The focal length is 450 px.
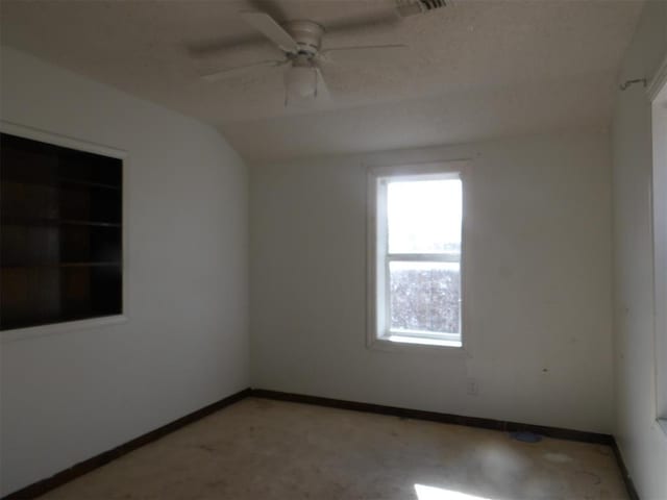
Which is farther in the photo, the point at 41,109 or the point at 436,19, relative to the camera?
the point at 41,109

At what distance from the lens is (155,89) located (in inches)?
119

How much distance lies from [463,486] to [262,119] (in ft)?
10.00

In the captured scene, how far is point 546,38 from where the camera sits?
229 cm

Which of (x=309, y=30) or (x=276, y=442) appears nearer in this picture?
(x=309, y=30)

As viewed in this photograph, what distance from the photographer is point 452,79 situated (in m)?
2.87

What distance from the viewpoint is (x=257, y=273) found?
4.39 m

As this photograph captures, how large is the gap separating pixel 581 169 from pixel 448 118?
103cm

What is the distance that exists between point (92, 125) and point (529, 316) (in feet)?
11.1

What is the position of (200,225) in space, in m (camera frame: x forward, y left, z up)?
(3.80, 1.13, 0.21)

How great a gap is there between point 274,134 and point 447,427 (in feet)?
9.27

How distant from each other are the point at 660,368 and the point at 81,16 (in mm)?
3055

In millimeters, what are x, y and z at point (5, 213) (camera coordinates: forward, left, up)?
(2582, 1900, 214)

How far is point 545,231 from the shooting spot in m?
3.36

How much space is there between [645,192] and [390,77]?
156 centimetres

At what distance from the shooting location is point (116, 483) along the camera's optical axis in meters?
2.68

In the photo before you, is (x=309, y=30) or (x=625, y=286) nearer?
(x=309, y=30)

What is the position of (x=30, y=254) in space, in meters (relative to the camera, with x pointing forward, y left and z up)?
(2.76, 1.87, -0.03)

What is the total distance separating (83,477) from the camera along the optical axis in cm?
275

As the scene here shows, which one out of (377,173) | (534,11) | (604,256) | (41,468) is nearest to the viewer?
(534,11)

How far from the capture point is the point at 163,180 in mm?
3420

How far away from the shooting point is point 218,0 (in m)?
1.96

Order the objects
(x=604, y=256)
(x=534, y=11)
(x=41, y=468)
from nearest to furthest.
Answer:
(x=534, y=11) < (x=41, y=468) < (x=604, y=256)
